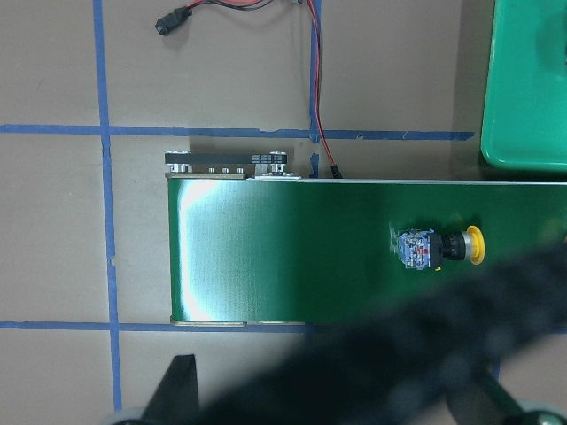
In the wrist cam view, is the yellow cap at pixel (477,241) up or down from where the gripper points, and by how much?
up: 0.2 cm
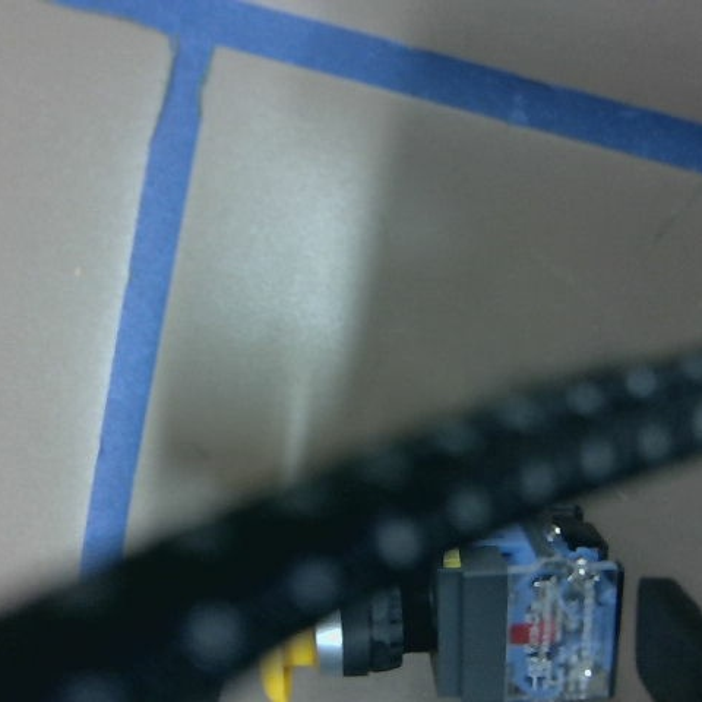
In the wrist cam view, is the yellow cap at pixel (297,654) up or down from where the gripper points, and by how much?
down: 1.1 cm
